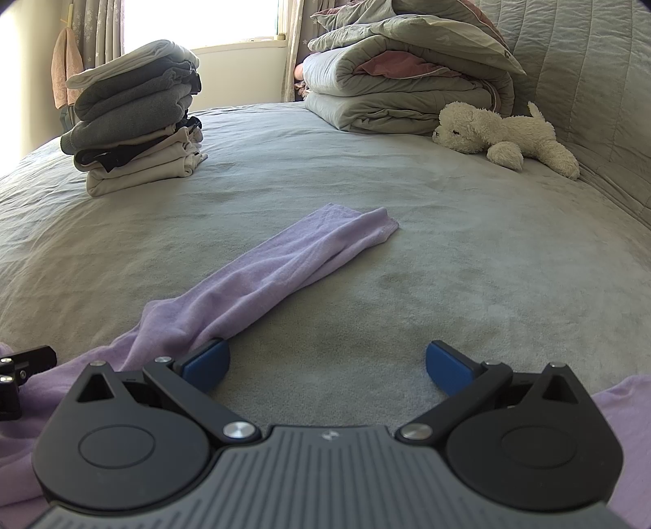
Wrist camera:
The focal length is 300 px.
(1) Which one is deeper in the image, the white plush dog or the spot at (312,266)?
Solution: the white plush dog
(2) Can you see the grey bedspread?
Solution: yes
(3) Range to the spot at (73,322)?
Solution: about 0.141 m
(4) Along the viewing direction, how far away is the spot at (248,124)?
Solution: about 0.739 m
